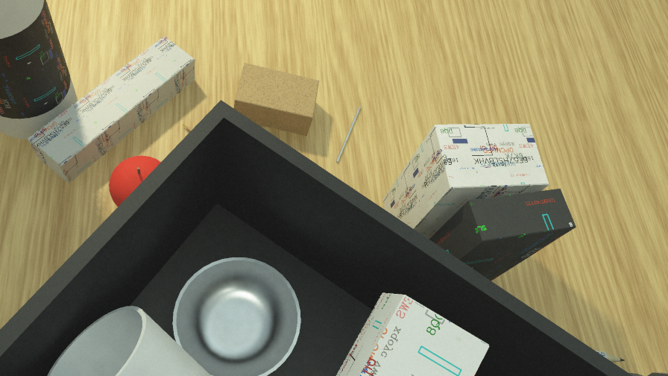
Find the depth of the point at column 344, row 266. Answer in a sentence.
The depth of the point at column 344, row 266 is 54.3 centimeters.

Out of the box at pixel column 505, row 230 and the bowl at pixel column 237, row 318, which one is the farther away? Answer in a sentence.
Between the box at pixel column 505, row 230 and the bowl at pixel column 237, row 318, the object deeper in the scene is the bowl.

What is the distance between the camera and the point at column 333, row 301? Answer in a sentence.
From the viewpoint of this photo, the point at column 333, row 301 is 58.1 centimeters away.

